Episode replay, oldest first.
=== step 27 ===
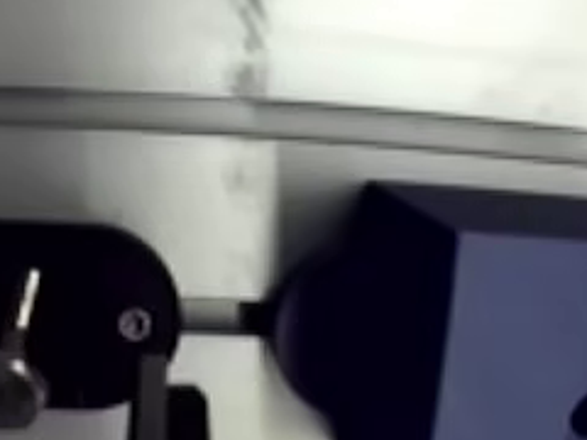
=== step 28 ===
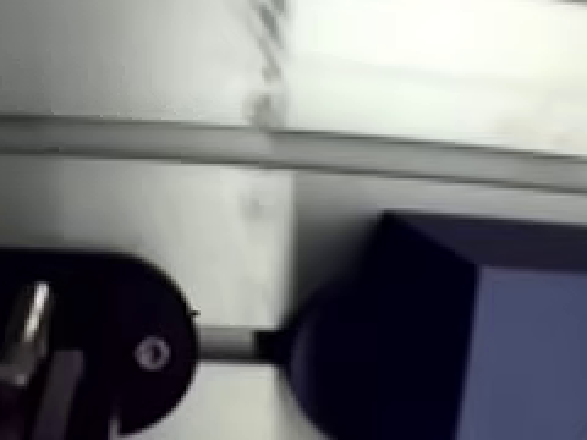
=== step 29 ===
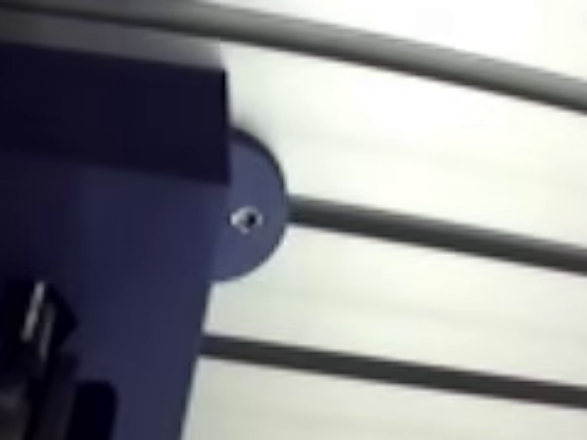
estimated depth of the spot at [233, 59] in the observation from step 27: 22 centimeters
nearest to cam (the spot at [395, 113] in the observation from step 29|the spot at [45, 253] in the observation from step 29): the spot at [45, 253] in the observation from step 29
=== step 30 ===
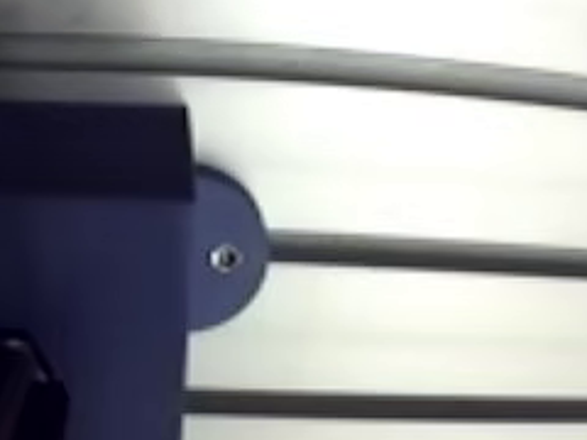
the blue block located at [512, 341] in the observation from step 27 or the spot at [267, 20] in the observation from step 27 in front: the blue block located at [512, 341] in the observation from step 27
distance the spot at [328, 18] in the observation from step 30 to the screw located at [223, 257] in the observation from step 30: 7 centimeters
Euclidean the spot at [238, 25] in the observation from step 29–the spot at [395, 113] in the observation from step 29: 5 centimeters
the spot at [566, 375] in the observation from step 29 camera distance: 30 centimeters
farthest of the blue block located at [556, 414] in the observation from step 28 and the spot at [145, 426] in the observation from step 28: the spot at [145, 426] in the observation from step 28
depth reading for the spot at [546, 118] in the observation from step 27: 24 centimeters
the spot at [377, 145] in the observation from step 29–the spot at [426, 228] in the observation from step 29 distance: 3 centimeters
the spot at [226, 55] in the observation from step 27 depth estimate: 22 centimeters
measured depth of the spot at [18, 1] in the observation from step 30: 22 centimeters
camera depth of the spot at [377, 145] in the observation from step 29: 26 centimeters
